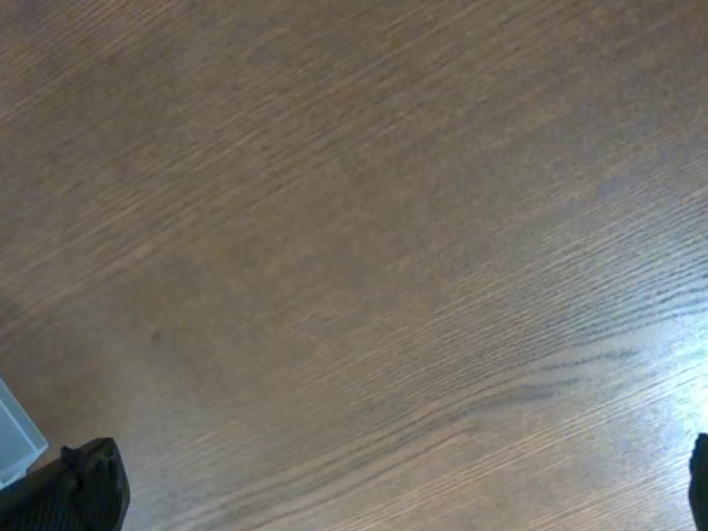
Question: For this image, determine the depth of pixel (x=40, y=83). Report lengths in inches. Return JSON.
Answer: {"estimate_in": 12.0}

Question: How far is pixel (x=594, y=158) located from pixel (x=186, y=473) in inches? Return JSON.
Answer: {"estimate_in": 11.5}

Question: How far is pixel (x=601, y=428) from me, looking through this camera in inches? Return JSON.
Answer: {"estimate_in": 11.9}

